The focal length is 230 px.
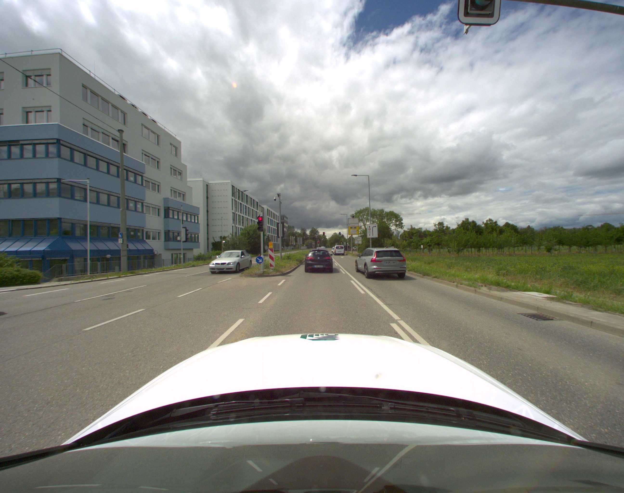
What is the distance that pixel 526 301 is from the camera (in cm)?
559

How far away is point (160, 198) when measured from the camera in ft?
119

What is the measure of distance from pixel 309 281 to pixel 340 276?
225cm

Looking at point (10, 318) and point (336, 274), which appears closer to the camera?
point (10, 318)

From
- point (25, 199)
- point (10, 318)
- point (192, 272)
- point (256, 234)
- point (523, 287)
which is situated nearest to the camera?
point (10, 318)

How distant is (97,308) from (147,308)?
1543mm

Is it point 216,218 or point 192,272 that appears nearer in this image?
point 192,272

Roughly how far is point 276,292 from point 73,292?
8.48 meters

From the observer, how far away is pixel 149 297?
7607 mm

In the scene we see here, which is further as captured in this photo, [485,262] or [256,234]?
[256,234]

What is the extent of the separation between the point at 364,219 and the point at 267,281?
60.5m

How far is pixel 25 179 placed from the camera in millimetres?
21864

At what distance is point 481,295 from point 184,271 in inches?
706

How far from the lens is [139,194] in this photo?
31106 mm

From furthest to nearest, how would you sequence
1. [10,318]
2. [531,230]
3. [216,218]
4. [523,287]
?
[216,218]
[531,230]
[523,287]
[10,318]

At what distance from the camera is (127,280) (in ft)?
41.7

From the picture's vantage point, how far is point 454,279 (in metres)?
8.81

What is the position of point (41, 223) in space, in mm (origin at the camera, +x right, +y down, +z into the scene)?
(-30105, -2290, 25605)

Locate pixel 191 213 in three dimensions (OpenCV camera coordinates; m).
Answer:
(-23.14, -5.75, 43.14)

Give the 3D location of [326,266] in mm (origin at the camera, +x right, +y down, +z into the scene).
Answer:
(580, 1215, 13450)

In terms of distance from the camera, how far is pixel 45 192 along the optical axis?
21.9 m

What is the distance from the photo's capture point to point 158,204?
1410 inches

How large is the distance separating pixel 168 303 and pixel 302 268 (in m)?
10.6
